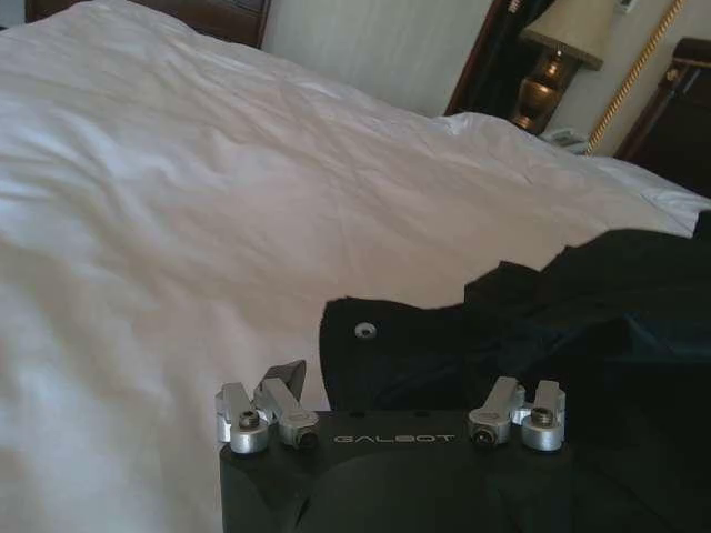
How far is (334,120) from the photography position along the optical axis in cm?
88.0

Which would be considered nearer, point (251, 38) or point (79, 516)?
point (79, 516)

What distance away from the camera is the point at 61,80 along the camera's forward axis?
488 mm

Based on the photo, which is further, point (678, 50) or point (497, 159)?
point (678, 50)

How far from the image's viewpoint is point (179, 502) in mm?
166

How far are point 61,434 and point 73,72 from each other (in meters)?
0.53

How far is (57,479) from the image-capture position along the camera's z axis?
155mm

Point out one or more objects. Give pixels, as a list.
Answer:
- black cloth (533, 332)

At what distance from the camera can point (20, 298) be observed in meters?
0.21

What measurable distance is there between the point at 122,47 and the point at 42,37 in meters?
0.15

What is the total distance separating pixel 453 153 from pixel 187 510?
96.8 cm

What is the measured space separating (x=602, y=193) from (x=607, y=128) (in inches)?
59.91

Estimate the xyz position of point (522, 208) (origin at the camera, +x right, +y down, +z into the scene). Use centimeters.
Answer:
(29.1, -11.1, 76.7)

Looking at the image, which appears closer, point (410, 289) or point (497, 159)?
point (410, 289)

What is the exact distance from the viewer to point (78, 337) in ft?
0.69

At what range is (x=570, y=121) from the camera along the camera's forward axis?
2.39m

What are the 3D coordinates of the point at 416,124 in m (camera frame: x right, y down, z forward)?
(0.168, -0.414, 1.237)

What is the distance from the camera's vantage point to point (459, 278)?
43.2cm
